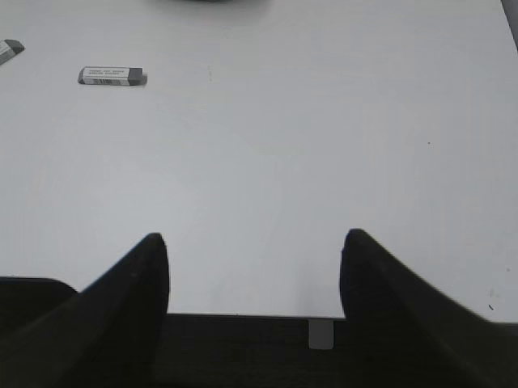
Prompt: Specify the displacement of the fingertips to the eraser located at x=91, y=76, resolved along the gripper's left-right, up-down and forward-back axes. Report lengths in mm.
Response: 155 millimeters to the left, 3 millimeters up and 299 millimeters forward to reach the eraser located at x=91, y=76.

